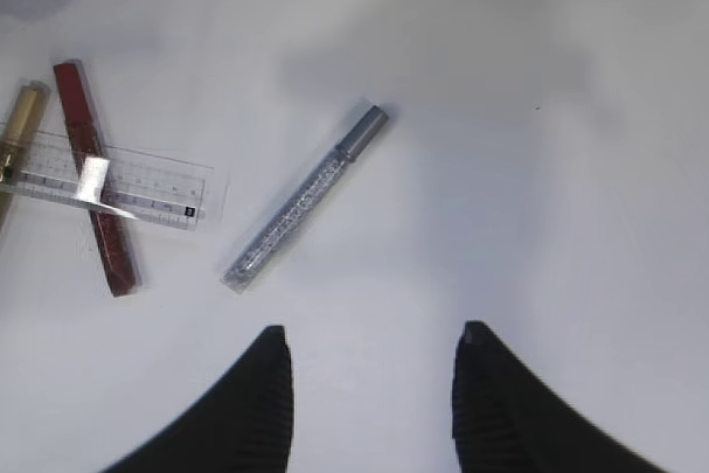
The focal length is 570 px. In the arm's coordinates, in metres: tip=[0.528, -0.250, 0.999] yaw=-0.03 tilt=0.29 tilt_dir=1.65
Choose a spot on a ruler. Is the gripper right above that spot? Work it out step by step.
Ruler: at (157, 189)
Where the gripper would land: (375, 213)
Error right in the picture ≈ -0.122 m
Error up in the picture ≈ 0.013 m
Picture right, in the arm's axes = (cos(yaw), sin(yaw)) = (cos(-0.03), sin(-0.03)) = (1.000, -0.030)
Picture up, in the arm's axes = (-sin(yaw), cos(yaw)) = (0.030, 1.000)
Move = error right · picture right + error up · picture up = -0.122 · (1.000, -0.030) + 0.013 · (0.030, 1.000) = (-0.122, 0.017) m
Target = tip + move = (0.528, -0.250) + (-0.122, 0.017) = (0.406, -0.233) m
Distance to move = √((-0.122)² + 0.017²) = 0.123 m
Lined up (within 0.02 m)? 0.123 ≥ 0.02, so no
